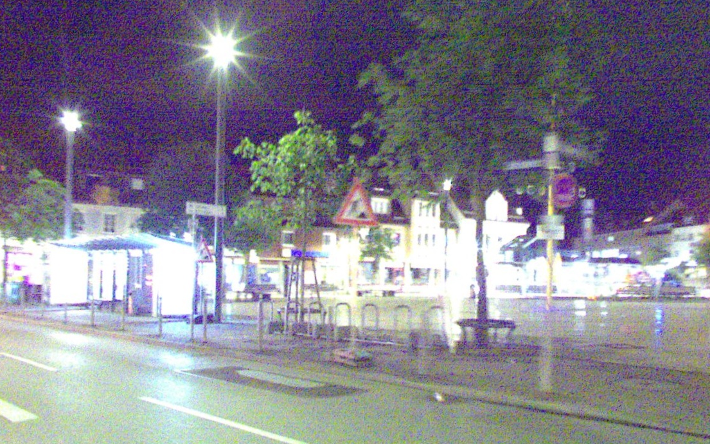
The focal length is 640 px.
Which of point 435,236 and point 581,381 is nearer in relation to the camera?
point 581,381

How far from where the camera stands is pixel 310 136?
16.1m

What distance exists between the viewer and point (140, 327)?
16.9 metres

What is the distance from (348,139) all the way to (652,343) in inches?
297

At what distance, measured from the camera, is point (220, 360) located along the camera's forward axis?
11.1 meters

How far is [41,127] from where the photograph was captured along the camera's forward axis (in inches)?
1883

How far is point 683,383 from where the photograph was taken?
8.74m

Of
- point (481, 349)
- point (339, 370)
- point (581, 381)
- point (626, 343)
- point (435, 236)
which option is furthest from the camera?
point (435, 236)

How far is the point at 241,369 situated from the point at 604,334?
365 inches

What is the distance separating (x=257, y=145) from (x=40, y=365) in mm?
7562

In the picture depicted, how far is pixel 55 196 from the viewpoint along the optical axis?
1176 inches

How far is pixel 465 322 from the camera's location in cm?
1200

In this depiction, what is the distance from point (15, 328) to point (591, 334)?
594 inches

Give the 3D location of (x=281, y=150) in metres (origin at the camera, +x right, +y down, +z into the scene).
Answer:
(-1.89, -1.78, 16.66)

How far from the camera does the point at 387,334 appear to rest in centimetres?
1522

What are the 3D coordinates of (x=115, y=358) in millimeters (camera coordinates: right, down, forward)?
(-4234, 2351, 11119)

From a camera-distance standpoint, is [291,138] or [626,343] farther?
[291,138]

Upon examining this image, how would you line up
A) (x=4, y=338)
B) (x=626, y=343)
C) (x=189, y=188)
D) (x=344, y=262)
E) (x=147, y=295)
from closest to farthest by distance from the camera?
(x=626, y=343)
(x=4, y=338)
(x=147, y=295)
(x=189, y=188)
(x=344, y=262)

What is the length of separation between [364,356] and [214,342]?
4660 mm

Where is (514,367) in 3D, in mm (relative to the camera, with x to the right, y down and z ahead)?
(2453, 2169, 9803)

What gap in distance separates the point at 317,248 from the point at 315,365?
149 ft

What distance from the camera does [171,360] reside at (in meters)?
11.2

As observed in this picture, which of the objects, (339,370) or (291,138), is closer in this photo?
(339,370)
